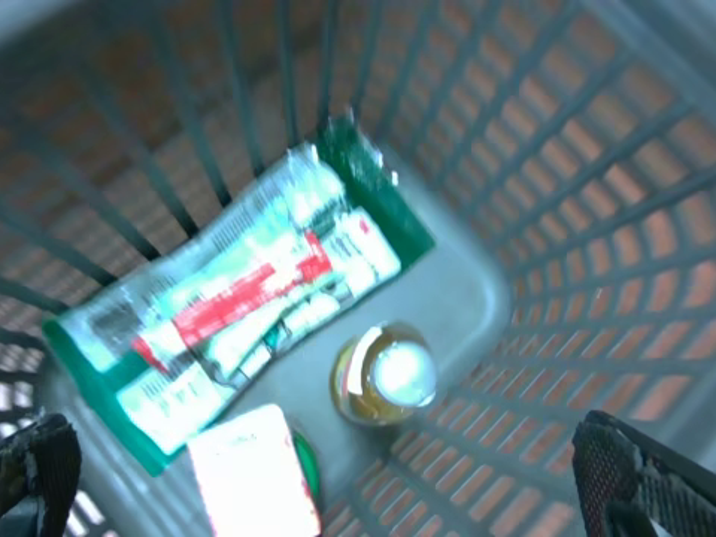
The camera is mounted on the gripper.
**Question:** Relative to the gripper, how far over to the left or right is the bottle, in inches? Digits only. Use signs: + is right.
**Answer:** 1.0

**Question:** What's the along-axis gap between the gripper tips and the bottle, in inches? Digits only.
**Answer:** 4.5

